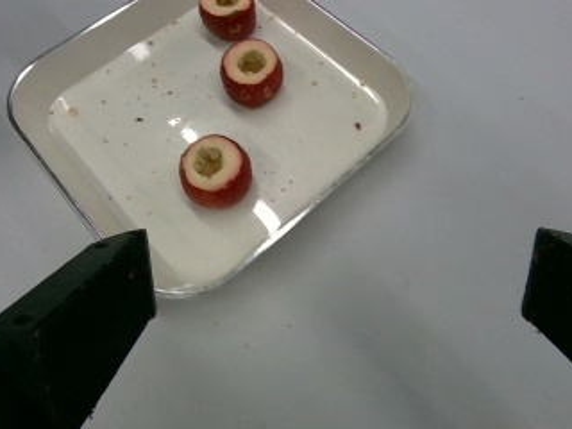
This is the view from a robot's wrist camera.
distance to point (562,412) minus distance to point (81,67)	-7 centimeters
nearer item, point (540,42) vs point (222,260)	Point (222,260)
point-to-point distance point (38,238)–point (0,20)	15 centimeters
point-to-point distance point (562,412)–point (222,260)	14 centimeters
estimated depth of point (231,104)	20 centimeters
